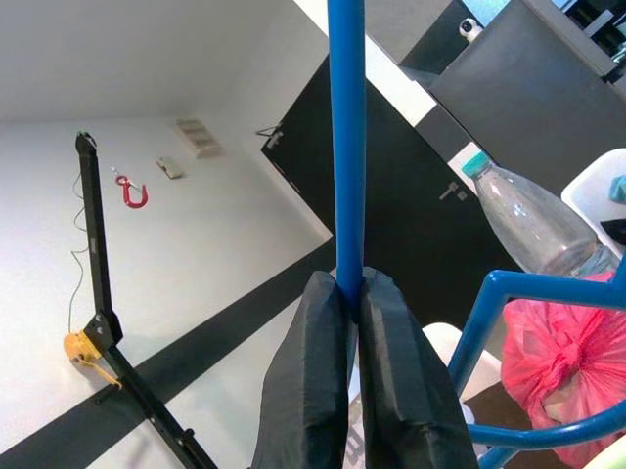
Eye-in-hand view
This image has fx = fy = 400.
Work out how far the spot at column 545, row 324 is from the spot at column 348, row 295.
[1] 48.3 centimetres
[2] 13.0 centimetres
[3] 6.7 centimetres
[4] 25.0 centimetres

4

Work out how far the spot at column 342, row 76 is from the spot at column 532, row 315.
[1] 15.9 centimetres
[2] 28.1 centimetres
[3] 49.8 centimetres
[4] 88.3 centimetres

2

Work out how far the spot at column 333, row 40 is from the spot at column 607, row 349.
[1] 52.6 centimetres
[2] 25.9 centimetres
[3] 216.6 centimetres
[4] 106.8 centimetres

2

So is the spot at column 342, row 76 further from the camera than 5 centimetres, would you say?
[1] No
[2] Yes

2

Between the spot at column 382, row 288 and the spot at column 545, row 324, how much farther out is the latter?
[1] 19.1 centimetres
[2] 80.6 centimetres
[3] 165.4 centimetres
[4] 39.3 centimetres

1

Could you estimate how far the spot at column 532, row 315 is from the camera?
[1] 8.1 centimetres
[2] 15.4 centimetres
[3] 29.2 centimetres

3

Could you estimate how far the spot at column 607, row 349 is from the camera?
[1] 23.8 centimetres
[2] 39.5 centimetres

1

